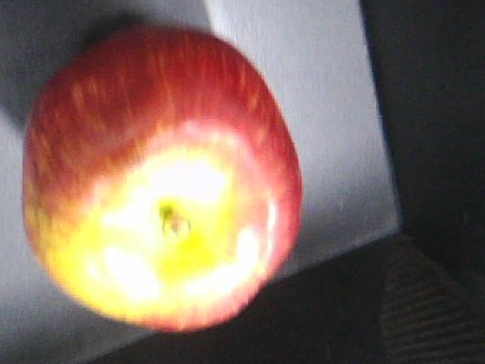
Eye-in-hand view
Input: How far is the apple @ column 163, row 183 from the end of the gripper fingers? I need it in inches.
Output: 0.9
